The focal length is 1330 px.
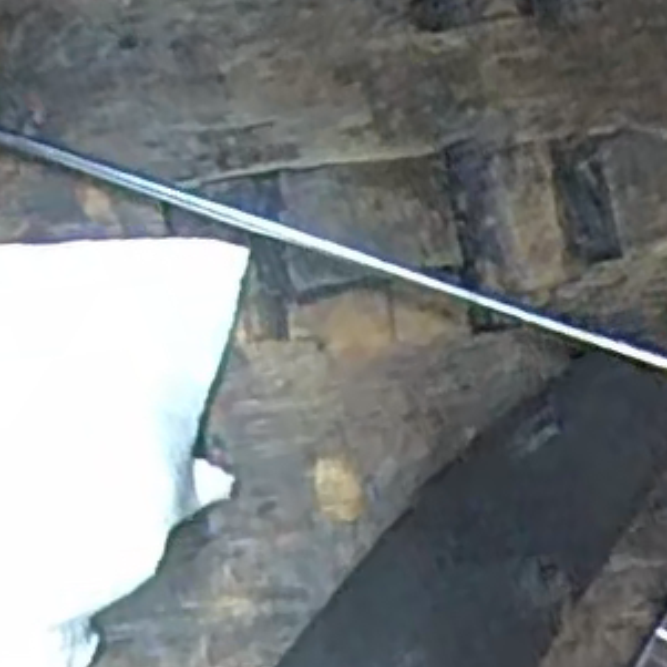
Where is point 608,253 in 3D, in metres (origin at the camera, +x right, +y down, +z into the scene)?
(0.047, -0.014, 0.233)

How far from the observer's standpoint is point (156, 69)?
0.820ft

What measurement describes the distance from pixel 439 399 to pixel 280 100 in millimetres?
65

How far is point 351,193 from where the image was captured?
0.240 metres

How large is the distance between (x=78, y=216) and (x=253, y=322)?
3.8 cm

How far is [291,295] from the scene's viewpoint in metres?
0.234

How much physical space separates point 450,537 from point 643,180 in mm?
81

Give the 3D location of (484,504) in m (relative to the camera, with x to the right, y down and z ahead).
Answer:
(0.022, 0.025, 0.199)

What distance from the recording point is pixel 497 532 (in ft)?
0.645

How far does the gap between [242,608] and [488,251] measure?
0.076 m

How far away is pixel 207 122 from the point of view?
24.5 centimetres

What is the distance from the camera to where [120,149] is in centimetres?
24.2

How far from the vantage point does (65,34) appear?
251 mm

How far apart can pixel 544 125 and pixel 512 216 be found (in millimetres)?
19

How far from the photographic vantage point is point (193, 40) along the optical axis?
0.252m

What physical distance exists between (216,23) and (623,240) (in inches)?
3.39

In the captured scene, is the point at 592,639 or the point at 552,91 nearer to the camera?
the point at 592,639

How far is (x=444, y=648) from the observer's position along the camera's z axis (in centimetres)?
18.7

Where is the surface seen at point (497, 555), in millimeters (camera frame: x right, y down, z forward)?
(24, 32, 195)

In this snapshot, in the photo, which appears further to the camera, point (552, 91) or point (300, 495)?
point (552, 91)
